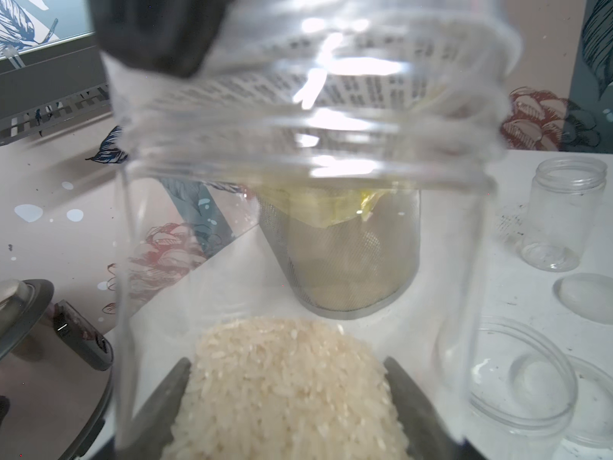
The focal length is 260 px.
Question: Find the real distance, not the image one, between the spot at pixel <56, 71> and the spot at pixel <589, 380>. Report lengths in inches. Answer in JSON.
Answer: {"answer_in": 24.3}

Question: i need the depth for the spot at pixel <589, 380>
Report lengths in inches. Answer in JSON.
Answer: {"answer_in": 10.1}

Question: What is the distance between the camera and the spot at pixel <25, 388> (inches)? Answer in JSON.
Answer: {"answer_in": 9.8}

Question: If I'm looking through this camera, how far away is the spot at pixel <492, 336> (inches)? Answer in JSON.
Answer: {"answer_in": 11.9}

Question: From the camera, how far is the spot at pixel <56, 71> (inches)? Answer in JSON.
Answer: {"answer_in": 10.7}

